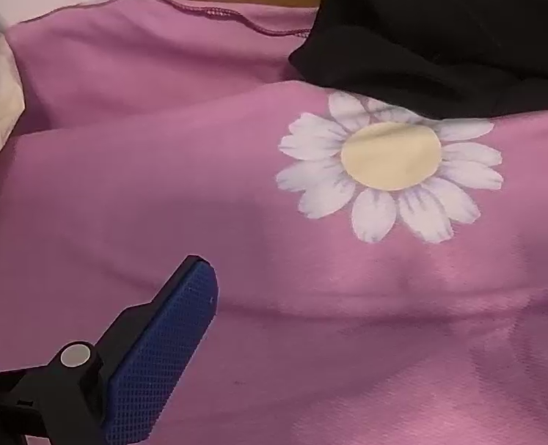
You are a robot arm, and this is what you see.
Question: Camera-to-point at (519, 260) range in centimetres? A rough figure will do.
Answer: It's roughly 19 cm from the lens.

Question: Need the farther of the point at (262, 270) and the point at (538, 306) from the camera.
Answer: It would be the point at (262, 270).

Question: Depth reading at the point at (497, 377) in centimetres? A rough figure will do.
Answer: About 17 cm.

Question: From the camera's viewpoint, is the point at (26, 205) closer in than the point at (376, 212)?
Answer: no

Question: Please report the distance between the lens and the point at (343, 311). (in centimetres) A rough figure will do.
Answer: 20 cm or so.

